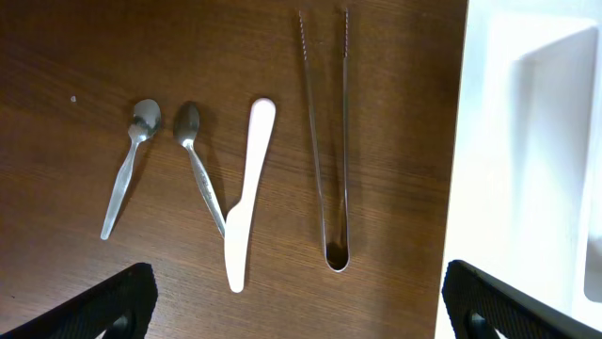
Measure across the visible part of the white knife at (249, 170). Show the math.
Real span: about 17.0 cm
Opposite edges: (229, 282), (263, 98)
Span in pixels = sqrt((263 - 229)^2 + (282 - 98)^2) = 187 px
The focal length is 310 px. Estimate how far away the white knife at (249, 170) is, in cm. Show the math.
Distance from the camera = focal length * real span / span in pixels = 310 * 17.0 / 187 = 28.2 cm
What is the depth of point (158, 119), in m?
0.285
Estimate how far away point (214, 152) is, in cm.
28.2
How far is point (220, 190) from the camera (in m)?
0.280
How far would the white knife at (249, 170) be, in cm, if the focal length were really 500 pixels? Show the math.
Distance from the camera = focal length * real span / span in pixels = 500 * 17.0 / 187 = 45.5 cm
